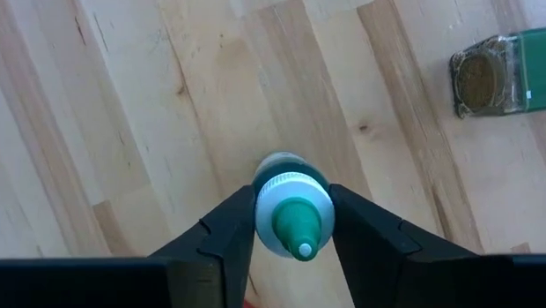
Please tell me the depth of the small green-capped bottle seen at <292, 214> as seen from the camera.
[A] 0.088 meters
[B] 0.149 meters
[A] 0.088 meters
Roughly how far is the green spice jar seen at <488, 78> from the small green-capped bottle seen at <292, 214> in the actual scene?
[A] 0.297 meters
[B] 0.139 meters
[B] 0.139 meters
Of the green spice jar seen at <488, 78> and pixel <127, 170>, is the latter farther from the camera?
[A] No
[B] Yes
[B] Yes
